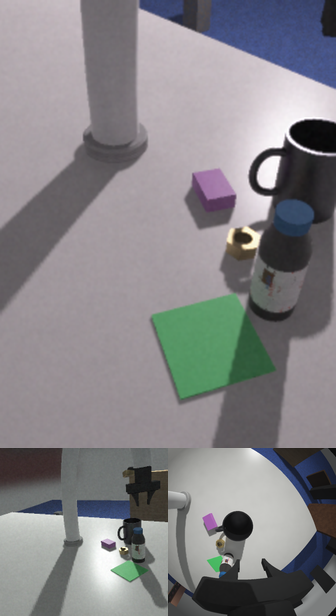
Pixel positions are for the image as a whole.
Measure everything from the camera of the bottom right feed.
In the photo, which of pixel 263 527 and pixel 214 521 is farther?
pixel 263 527

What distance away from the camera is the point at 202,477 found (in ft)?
0.628

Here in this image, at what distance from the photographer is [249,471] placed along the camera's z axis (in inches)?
8.49

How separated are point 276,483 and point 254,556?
325mm

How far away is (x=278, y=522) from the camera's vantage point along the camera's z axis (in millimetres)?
287

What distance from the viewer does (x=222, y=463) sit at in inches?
7.45

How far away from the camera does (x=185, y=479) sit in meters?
0.173

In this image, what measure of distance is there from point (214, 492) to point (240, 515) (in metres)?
0.134

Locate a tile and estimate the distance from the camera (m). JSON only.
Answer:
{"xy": [215, 562], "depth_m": 0.300}

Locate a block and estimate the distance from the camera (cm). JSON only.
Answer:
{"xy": [209, 521], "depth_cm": 23.1}

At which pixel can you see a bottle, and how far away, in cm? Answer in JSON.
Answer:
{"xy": [226, 563], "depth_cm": 22.5}

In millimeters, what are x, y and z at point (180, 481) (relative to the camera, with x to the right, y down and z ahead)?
(-325, -244, 167)

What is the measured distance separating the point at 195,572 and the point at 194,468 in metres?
0.564

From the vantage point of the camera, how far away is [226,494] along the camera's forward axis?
231mm

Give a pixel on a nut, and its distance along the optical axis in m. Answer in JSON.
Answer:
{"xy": [219, 545], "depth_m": 0.273}

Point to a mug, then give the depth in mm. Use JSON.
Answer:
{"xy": [236, 526], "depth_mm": 265}

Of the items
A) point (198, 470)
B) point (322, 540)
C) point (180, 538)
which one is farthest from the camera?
point (322, 540)

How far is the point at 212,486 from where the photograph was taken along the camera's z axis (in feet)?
0.698

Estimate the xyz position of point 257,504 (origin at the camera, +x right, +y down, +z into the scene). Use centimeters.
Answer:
(2.1, -10.1, 25.7)

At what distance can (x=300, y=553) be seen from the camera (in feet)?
4.823

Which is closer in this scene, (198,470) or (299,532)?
(198,470)

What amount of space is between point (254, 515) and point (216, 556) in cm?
24.1
